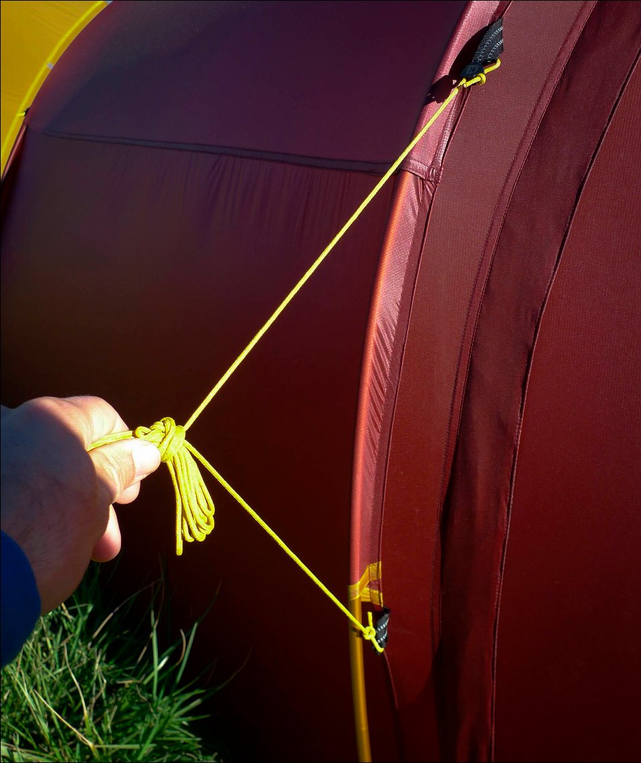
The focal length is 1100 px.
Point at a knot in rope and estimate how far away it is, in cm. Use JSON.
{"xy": [182, 481], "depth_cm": 103.2}
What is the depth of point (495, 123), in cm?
128.4
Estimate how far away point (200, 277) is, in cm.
139.9
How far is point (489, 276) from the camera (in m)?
1.272
